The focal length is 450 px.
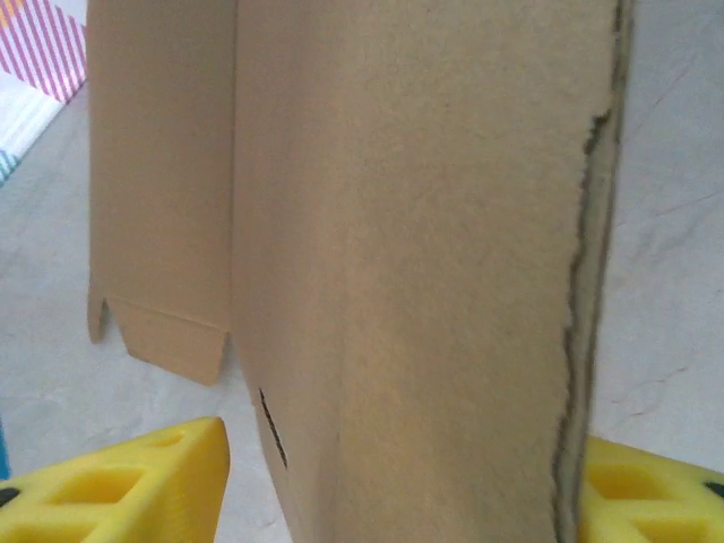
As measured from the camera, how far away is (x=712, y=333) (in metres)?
0.203

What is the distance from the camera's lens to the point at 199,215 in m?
0.376

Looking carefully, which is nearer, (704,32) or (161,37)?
(704,32)

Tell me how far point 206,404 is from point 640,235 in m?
0.295

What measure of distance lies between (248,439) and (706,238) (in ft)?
0.946

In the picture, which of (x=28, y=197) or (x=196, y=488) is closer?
(x=196, y=488)

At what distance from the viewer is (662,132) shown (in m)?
0.228

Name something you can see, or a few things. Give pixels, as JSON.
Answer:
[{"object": "paper box", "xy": [396, 226]}]

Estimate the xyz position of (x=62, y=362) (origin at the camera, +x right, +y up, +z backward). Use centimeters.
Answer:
(-26.9, -8.2, -40.4)

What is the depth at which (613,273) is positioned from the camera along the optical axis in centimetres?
22.5

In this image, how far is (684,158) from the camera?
8.72 inches

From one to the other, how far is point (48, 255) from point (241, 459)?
31.7 centimetres

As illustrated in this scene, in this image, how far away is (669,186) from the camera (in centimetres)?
22.2

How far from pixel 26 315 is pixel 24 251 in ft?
0.241

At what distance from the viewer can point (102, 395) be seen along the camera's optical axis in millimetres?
372

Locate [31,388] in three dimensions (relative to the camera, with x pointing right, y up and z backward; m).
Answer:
(-0.308, -0.110, -0.418)

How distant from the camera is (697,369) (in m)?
0.202

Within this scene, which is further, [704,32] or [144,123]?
[144,123]
